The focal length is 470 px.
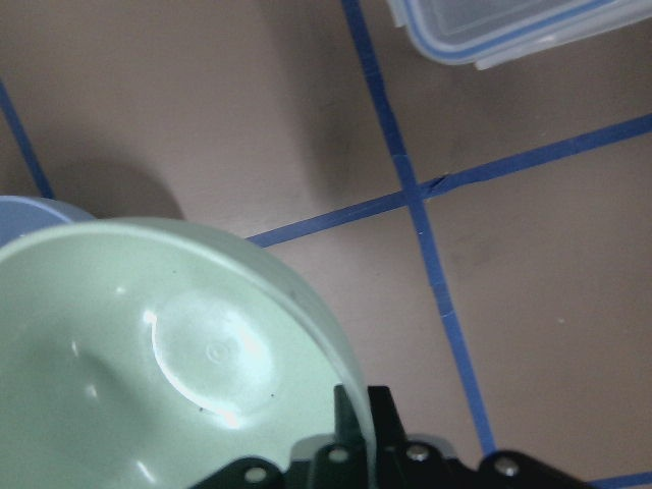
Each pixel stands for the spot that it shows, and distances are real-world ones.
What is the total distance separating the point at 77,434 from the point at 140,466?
0.027 metres

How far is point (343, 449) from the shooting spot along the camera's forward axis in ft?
0.376

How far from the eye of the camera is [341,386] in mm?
154

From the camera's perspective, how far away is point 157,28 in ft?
0.964

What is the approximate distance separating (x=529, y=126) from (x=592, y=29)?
0.078m

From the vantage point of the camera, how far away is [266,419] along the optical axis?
18.7cm

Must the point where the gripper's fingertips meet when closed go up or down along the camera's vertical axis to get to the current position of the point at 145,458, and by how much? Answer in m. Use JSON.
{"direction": "down", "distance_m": 0.025}

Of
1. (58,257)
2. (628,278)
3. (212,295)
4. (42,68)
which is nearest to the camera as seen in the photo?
(58,257)

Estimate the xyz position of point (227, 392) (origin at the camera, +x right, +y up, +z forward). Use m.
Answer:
(-0.040, -0.059, 0.187)

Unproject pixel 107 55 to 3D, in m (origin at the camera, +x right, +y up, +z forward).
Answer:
(-0.142, 0.121, 0.303)

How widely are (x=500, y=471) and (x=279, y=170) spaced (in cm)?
23.6

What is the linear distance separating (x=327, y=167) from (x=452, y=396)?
18.1 cm

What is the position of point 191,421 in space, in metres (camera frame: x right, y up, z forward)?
(-0.055, -0.070, 0.188)

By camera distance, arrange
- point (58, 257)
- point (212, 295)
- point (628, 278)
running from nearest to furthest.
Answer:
point (58, 257), point (212, 295), point (628, 278)

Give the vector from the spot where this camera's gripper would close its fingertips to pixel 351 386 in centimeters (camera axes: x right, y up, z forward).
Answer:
(-0.5, 1.9, -3.3)

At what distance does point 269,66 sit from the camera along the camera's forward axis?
29.0 cm

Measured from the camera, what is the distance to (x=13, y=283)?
0.141m

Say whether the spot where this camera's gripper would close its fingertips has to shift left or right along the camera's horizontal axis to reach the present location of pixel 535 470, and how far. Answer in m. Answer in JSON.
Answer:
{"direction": "right", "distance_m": 0.034}

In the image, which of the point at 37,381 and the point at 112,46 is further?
the point at 112,46

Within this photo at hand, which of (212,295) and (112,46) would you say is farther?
(112,46)

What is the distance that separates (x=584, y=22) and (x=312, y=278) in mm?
208

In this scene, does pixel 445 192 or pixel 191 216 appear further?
pixel 191 216

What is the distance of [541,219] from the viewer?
28.9cm

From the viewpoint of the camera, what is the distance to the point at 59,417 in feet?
0.549

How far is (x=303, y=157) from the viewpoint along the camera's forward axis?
302mm

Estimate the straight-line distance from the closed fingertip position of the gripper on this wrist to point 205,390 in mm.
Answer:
66

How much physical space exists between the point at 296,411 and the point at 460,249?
0.549 ft
